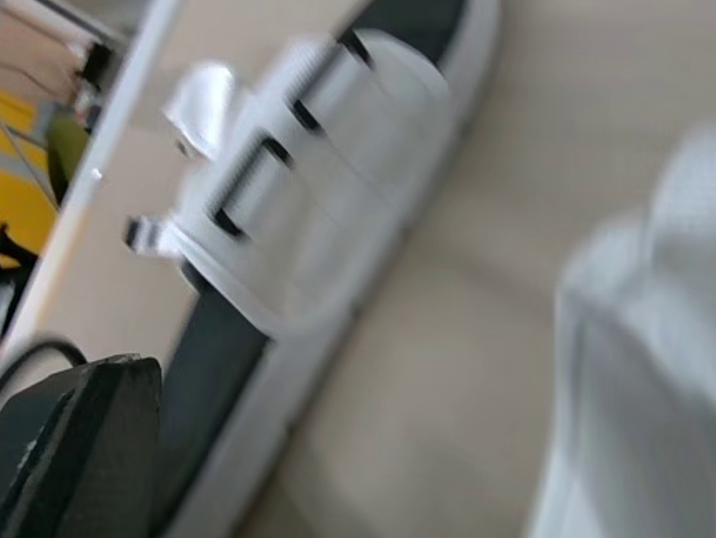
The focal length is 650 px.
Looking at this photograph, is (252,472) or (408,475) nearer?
(408,475)

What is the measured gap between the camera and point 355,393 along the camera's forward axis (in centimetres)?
21.8

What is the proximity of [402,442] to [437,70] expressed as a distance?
12.2cm

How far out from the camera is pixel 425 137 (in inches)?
8.97

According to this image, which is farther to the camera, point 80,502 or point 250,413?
point 250,413

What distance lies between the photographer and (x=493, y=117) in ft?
0.722

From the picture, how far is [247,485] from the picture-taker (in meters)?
0.234

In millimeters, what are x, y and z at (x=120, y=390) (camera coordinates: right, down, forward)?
(-31, 16, 81)

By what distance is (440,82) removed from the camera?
224mm

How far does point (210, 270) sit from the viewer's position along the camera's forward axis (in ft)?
0.650

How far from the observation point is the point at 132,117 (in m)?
0.576

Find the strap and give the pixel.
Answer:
(650, 442)

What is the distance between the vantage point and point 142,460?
9.0 cm

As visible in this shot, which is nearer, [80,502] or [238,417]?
[80,502]

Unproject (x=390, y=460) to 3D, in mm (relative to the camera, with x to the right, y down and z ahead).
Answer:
(10, 58, 196)

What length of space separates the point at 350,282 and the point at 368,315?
14 millimetres

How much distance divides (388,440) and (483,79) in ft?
0.414

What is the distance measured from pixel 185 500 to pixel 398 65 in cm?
16.7
